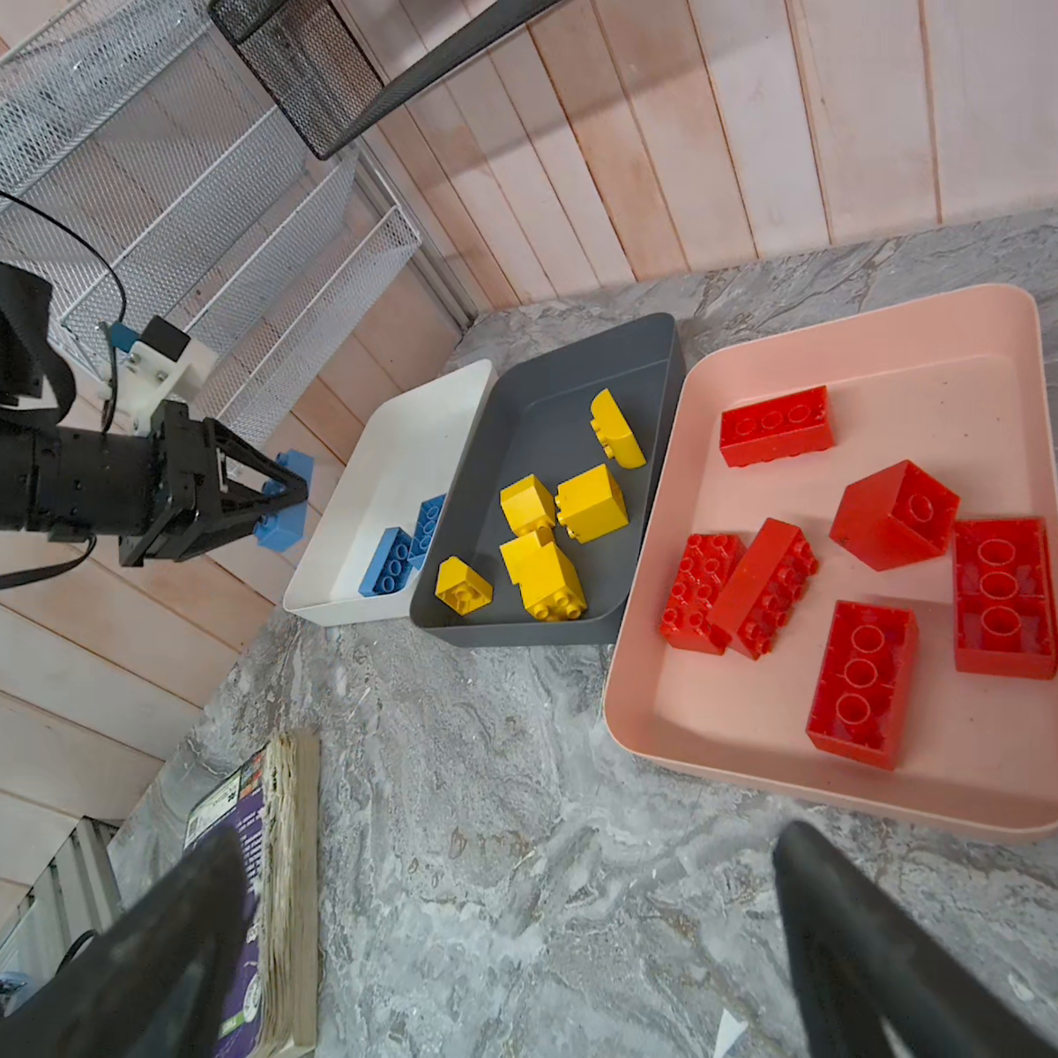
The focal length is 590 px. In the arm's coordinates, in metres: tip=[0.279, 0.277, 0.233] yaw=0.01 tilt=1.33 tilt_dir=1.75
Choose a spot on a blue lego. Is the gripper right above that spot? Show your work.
Blue lego: pixel (387, 570)
Going straight down, the gripper lands at: (826, 1041)
Error right in the image: about -0.245 m
Error up in the image: about 0.317 m
Image right, in the arm's axes = (cos(yaw), sin(yaw)) = (cos(0.01), sin(0.01)) = (1.000, 0.010)
Image up, in the arm's axes = (-sin(yaw), cos(yaw)) = (-0.010, 1.000)
Move = error right * image right + error up * image up = -0.245 * (1.000, 0.010) + 0.317 * (-0.010, 1.000) = (-0.248, 0.315) m
Goal = tip + move = (0.279, 0.277) + (-0.248, 0.315) = (0.031, 0.592) m
Length of the move = sqrt((-0.248)^2 + 0.315^2) = 0.401 m
Lined up (within 0.02 m)? 0.401 >= 0.02, so no
